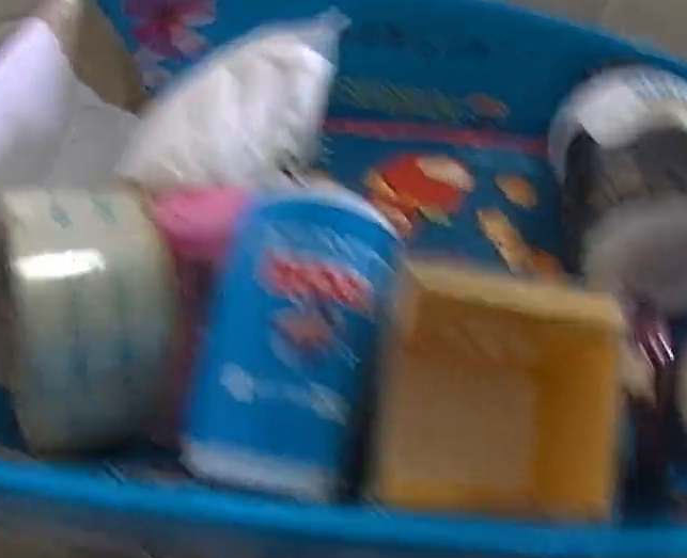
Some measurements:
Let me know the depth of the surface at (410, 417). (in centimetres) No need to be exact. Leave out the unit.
17
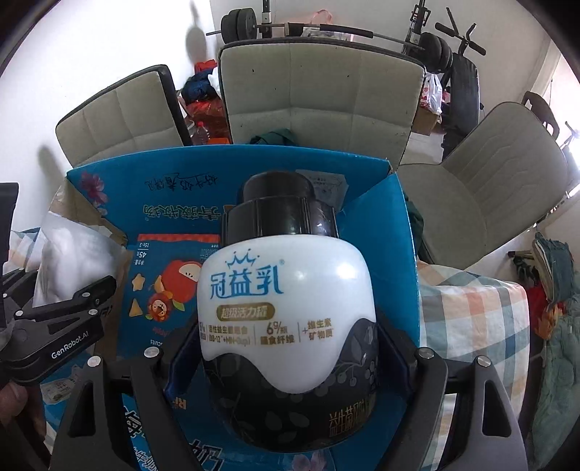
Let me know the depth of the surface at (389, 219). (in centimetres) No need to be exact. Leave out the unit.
12
